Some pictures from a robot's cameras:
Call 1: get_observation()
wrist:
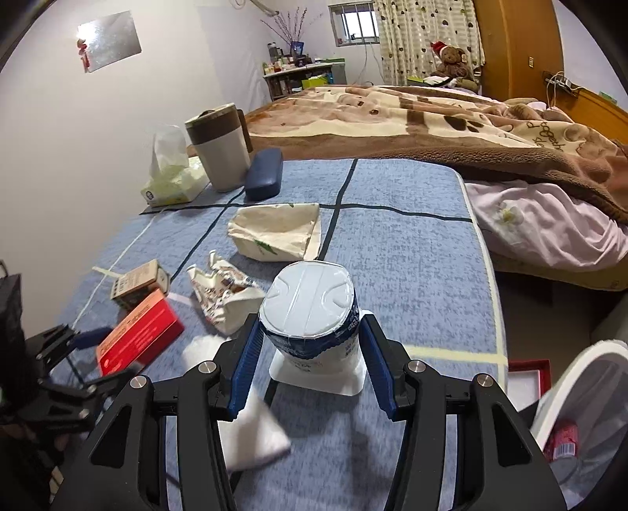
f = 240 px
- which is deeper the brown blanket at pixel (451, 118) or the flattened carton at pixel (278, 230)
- the brown blanket
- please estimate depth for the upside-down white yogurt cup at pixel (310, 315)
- 10.1cm
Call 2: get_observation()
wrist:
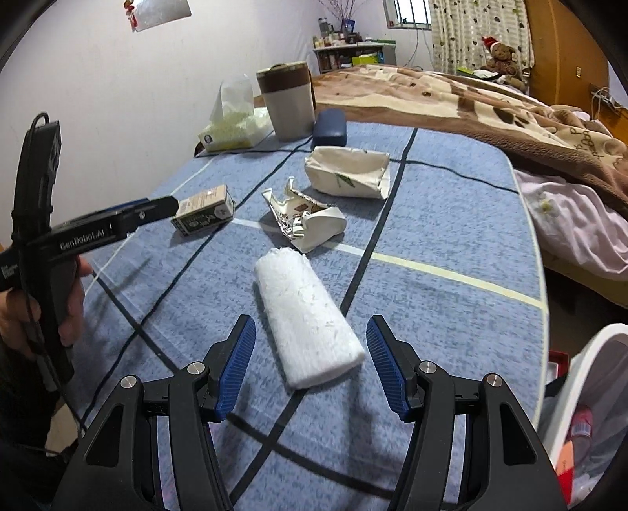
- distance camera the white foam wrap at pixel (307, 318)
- 14.5cm
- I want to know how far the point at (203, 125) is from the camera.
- 120.9cm
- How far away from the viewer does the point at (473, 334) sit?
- 12.8cm
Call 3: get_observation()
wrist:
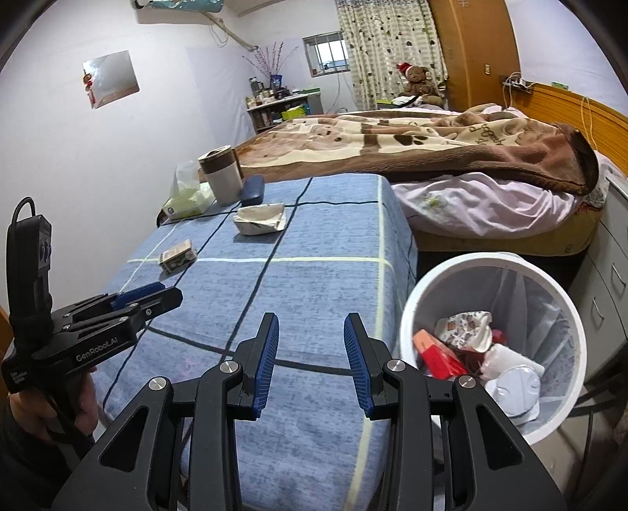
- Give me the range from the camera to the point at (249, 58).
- 202.4cm
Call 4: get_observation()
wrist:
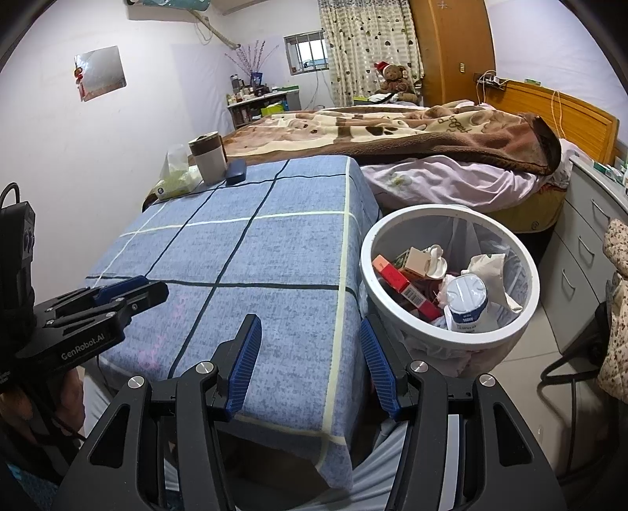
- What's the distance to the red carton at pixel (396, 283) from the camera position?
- 23.9cm
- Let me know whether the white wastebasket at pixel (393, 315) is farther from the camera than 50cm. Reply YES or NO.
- NO
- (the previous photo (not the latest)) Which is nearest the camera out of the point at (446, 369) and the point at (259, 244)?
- the point at (446, 369)
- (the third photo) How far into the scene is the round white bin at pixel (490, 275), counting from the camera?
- 25.6cm
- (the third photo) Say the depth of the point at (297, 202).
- 47.5cm
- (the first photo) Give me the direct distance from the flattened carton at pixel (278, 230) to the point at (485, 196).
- 40.7cm
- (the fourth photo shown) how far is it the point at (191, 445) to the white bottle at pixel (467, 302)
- 24.1cm
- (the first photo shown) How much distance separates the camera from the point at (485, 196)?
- 36.9cm
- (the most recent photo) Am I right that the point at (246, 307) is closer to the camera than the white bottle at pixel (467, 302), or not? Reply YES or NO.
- NO
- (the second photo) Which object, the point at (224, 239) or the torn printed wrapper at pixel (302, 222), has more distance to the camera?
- the point at (224, 239)
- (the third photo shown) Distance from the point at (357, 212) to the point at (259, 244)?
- 17.2cm
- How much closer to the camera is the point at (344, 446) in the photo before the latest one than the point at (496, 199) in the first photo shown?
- 20.7cm
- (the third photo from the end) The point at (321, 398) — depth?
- 12.8cm
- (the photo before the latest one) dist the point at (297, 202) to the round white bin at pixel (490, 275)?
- 37.1cm
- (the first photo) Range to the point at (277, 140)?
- 66.5cm
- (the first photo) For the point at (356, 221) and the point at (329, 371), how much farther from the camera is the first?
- 13.4cm
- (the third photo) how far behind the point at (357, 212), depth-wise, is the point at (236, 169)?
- 14.8cm
